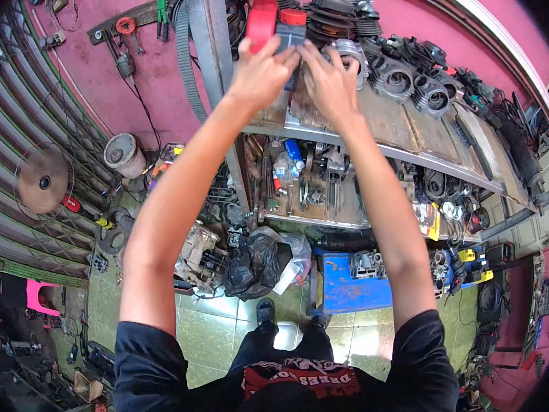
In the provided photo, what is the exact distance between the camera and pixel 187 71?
0.277 m

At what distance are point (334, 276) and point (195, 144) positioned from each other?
0.828 metres

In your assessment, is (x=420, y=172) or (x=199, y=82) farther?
(x=420, y=172)

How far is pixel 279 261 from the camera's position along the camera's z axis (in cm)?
118.0

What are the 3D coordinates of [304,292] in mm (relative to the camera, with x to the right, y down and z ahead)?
(200, 565, 1298)

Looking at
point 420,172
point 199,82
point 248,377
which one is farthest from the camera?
point 420,172

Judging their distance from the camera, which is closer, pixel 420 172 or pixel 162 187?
pixel 162 187

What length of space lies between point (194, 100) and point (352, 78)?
0.281m

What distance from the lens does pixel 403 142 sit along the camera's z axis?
0.411 meters

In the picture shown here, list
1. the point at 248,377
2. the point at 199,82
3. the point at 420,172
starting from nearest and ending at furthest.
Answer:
1. the point at 248,377
2. the point at 199,82
3. the point at 420,172

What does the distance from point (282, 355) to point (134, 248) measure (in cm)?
61.0

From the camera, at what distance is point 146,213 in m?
0.215

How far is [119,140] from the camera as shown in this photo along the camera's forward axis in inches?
49.75

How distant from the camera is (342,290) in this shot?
0.847 m

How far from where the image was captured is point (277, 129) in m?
0.422

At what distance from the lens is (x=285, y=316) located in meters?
1.237

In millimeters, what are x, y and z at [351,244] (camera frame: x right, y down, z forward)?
(490, 241, 1261)

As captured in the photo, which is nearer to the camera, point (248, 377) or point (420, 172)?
point (248, 377)

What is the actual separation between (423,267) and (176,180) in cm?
34.6

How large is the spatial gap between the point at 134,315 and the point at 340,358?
1.436m

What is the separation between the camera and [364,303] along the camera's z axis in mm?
836

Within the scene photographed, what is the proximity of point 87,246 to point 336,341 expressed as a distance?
204.9cm

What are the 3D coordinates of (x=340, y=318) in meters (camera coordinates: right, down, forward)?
(0.451, 0.759, 1.237)
